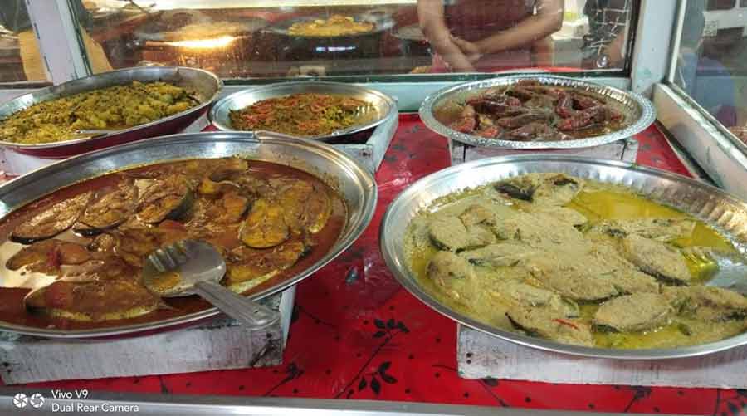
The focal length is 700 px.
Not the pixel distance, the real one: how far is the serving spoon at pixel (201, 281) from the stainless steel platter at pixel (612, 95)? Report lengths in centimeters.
I get 89.1cm.
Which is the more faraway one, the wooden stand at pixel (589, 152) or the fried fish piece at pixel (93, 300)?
That's the wooden stand.
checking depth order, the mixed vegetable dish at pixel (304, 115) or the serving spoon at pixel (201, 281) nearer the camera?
Closer: the serving spoon
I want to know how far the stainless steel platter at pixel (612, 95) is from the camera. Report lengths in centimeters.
Roughly 131.2cm from the viewpoint.
